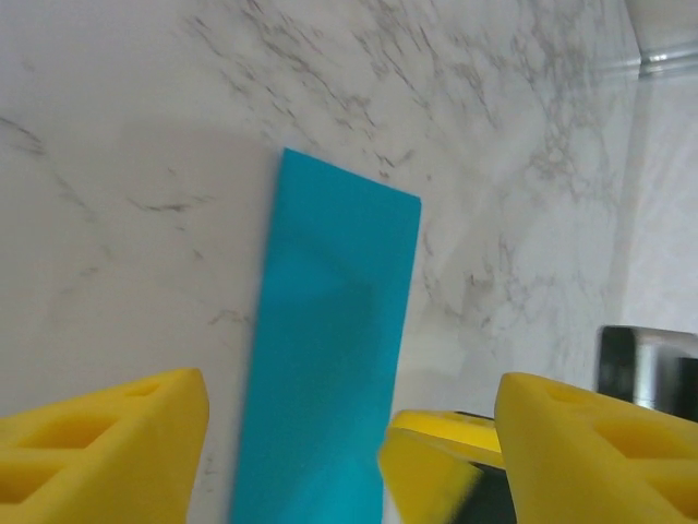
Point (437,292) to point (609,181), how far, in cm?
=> I get 43.4 cm.
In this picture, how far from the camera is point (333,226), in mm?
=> I'd estimate 179 mm.
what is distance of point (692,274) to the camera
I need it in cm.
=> 59.7 cm or so.
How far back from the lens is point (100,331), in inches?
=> 4.6 in.
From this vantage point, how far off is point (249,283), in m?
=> Roughly 0.151 m.
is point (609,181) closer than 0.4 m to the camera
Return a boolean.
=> False
